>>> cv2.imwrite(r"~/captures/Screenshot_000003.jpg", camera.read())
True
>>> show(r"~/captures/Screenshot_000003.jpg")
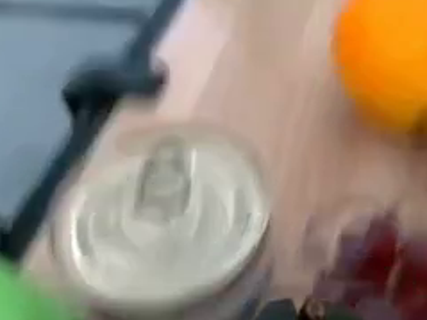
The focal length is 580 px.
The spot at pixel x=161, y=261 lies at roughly 20.4 centimetres from the camera.
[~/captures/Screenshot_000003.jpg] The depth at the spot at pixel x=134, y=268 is 20.3 centimetres.
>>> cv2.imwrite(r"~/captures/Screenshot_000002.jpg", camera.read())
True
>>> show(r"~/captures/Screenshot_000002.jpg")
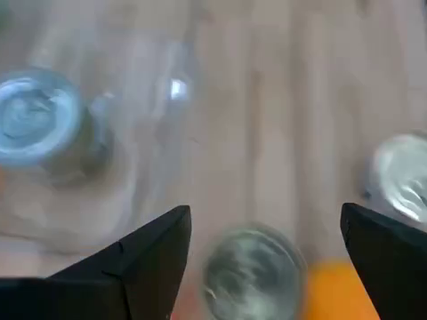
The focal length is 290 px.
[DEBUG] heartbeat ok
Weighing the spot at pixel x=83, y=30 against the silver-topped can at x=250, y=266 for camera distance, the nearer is the silver-topped can at x=250, y=266.
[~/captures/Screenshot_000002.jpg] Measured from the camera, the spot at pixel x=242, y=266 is 22.5 centimetres away.
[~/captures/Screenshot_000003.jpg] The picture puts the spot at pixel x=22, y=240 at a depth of 27.7 centimetres.
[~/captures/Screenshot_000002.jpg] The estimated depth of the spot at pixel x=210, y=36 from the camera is 34.4 centimetres.
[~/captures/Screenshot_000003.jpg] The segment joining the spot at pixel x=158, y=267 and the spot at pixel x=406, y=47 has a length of 13.8 centimetres.
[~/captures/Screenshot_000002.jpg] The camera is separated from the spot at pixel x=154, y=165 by 29.4 centimetres.
